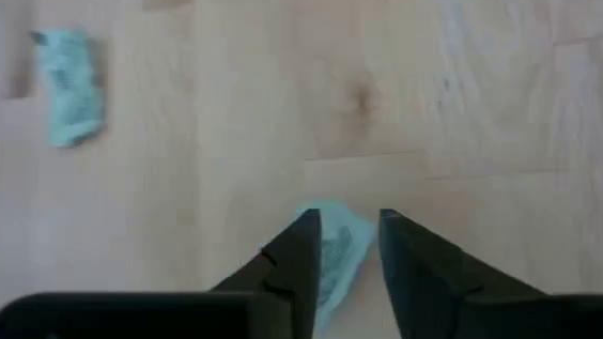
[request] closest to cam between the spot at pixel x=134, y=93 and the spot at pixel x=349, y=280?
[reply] The spot at pixel x=349, y=280.
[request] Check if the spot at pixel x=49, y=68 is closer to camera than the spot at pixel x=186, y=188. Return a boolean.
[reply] False
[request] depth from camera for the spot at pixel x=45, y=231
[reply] 17.0 centimeters.
